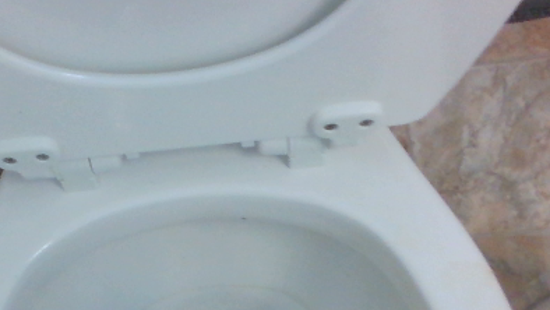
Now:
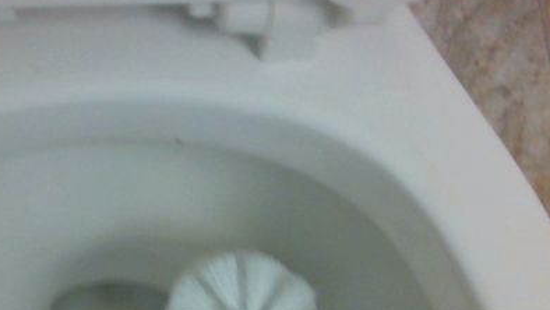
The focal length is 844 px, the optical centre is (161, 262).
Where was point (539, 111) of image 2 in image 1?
out of view
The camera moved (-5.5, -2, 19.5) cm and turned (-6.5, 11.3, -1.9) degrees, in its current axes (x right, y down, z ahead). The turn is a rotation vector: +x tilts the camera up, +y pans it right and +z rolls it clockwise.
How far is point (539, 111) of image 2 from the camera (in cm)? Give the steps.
Match in image 1: out of view, so can't triangulate
Depth by eye ≈ 63.4 cm
